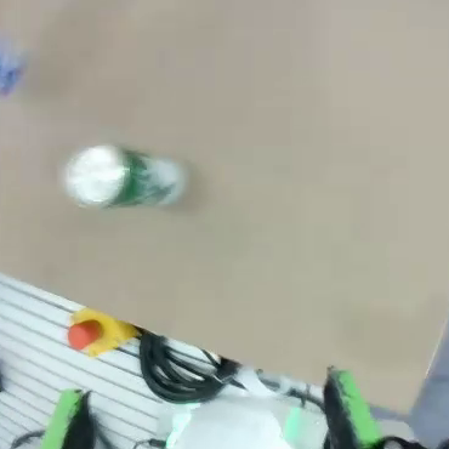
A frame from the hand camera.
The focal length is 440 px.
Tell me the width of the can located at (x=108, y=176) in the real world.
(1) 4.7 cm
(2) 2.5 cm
(1) 4.7 cm
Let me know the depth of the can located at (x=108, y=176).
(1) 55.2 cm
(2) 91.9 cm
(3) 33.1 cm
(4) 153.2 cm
(3) 33.1 cm
